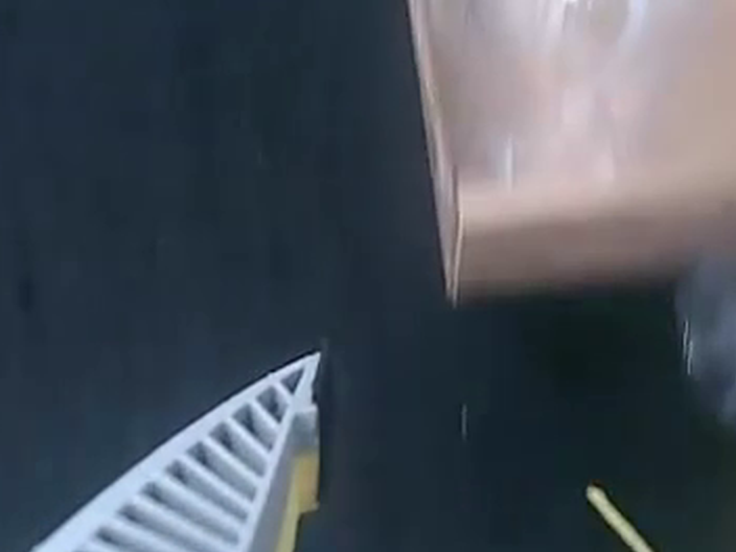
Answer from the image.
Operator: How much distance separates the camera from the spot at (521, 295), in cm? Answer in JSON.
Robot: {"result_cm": 22.2}
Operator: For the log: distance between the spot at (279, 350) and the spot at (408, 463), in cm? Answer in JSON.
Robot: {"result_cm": 3.9}
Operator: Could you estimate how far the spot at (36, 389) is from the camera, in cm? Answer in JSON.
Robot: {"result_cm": 22.4}
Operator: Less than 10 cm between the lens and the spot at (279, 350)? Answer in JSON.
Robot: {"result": false}
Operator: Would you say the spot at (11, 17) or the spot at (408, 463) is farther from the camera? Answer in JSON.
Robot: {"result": "spot at (11, 17)"}
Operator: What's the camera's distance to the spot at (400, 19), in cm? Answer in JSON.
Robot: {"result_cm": 24.4}
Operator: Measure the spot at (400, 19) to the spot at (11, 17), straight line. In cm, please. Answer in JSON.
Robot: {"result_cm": 10.1}
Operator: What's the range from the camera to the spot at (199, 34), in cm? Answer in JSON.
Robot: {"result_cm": 24.2}
